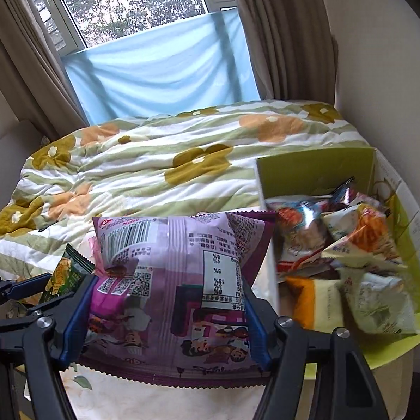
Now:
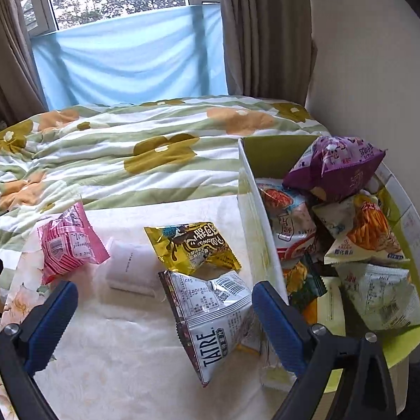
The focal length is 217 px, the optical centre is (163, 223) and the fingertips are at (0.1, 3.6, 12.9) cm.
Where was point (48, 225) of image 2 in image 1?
[98, 234]
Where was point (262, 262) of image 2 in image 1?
[273, 269]
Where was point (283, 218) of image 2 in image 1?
[292, 235]
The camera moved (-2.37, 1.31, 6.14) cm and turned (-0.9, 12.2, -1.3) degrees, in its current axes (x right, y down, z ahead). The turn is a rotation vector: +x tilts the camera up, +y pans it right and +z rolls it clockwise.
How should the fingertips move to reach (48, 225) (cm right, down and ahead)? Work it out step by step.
Same point in image 1: (98, 234)
Lens distortion: too large to triangulate
Depth ≈ 29.6 cm
Right of the camera ≈ -17.5 cm
Down from the camera ≈ 0.4 cm
From the fingertips = (right, down, depth) - fingertips = (-17.5, 0.4, 29.6) - (0.1, 3.6, 12.9) = (-17.6, -3.2, 16.7) cm
Between the fingers? no
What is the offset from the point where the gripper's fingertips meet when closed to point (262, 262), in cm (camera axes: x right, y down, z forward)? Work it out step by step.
Same point in image 1: (273, 269)
Lens distortion: too large to triangulate
Depth ≈ 20.1 cm
Right of the camera ≈ 10.1 cm
Down from the camera ≈ 4.1 cm
From the fingertips = (right, down, depth) - fingertips = (10.1, 4.1, 20.1) - (0.1, 3.6, 12.9) = (10.0, 0.5, 7.2) cm
Between the fingers? no
